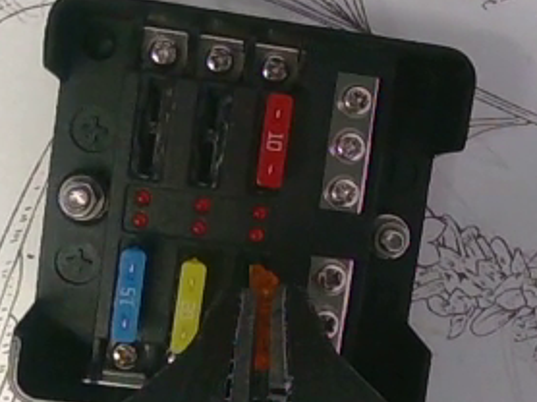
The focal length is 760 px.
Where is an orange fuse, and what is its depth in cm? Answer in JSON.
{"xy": [261, 288], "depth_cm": 13.8}
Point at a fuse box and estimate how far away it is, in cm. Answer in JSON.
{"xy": [246, 211], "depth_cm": 16.4}
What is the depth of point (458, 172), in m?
0.195
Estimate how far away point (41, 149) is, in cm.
18.4
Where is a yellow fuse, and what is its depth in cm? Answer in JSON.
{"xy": [190, 302], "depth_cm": 15.8}
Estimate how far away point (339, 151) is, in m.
0.164
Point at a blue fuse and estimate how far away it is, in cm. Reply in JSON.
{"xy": [130, 294], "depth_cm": 15.6}
